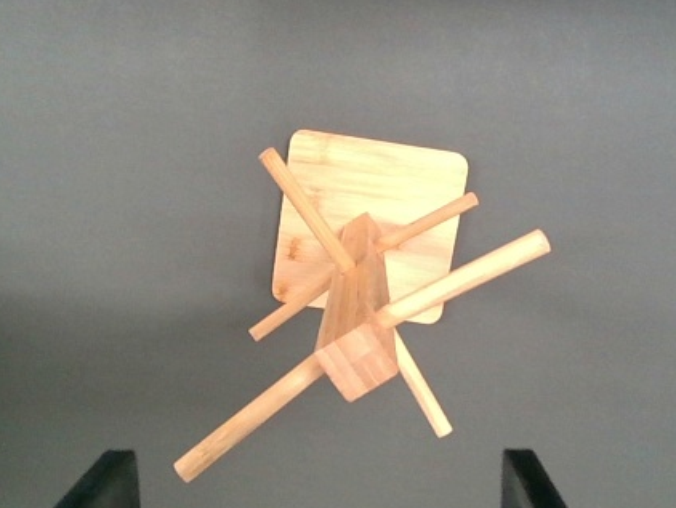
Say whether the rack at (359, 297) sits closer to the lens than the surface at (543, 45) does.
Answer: Yes.
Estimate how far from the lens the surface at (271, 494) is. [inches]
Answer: Depth: 25.0 inches.
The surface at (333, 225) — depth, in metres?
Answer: It's 0.577 metres away.
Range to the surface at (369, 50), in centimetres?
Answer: It's 55.9 centimetres away.
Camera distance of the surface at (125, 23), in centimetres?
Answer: That's 56.2 centimetres.
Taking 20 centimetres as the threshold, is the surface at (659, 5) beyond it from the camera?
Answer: Yes.
